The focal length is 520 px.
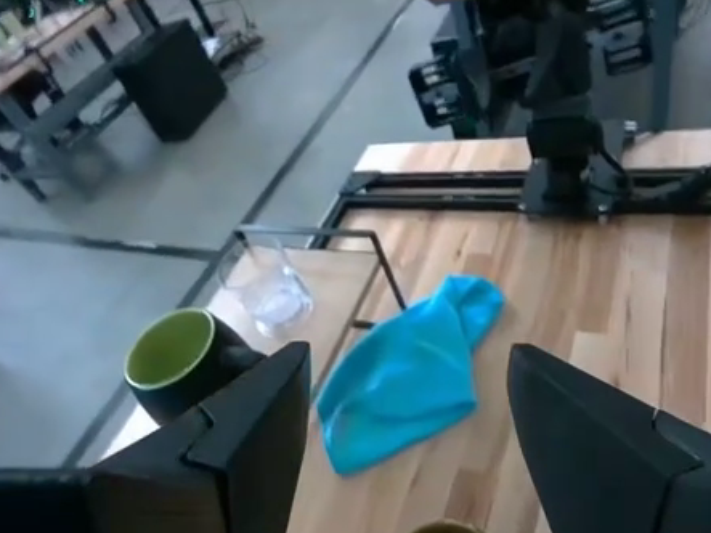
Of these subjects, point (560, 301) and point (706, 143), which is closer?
point (560, 301)

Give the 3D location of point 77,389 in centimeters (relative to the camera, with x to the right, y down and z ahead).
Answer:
(-116.2, 51.5, 218.7)

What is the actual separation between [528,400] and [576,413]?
1.8cm

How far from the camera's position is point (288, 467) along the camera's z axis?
0.085 meters

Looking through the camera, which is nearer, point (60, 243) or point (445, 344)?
point (445, 344)

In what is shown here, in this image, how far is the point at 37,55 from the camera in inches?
116.50

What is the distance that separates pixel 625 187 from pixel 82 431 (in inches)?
81.32

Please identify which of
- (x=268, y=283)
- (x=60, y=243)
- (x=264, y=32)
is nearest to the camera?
(x=268, y=283)

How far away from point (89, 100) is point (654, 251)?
347.0 cm

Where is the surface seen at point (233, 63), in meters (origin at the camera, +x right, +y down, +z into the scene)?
(-0.997, -1.665, 4.323)

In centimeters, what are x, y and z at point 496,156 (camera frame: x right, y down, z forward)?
(23.8, -18.5, 87.3)

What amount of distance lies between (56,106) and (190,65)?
872mm

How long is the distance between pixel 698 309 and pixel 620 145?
278 mm

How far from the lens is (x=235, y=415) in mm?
73

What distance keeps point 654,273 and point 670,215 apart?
108 millimetres

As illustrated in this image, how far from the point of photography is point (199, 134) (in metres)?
3.572

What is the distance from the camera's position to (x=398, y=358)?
2.044 ft

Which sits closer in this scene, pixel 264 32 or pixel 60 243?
pixel 60 243

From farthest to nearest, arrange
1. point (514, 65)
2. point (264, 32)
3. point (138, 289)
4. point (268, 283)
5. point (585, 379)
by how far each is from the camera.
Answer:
point (264, 32) → point (138, 289) → point (268, 283) → point (514, 65) → point (585, 379)

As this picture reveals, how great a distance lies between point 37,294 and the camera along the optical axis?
9.300 feet

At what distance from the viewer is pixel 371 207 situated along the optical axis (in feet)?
2.993

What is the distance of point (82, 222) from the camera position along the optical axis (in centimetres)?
324.5

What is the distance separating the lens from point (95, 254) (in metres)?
2.932
